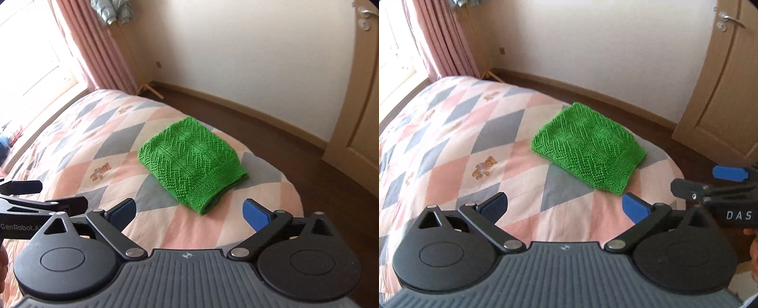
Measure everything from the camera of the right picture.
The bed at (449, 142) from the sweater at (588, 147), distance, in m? 0.499 m.
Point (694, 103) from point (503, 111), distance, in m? 1.140 m.
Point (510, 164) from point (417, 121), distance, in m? 0.732 m.
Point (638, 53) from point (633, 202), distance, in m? 1.239 m.
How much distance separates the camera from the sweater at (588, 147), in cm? 44.8 cm.
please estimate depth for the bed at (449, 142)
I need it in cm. 55.1 cm.
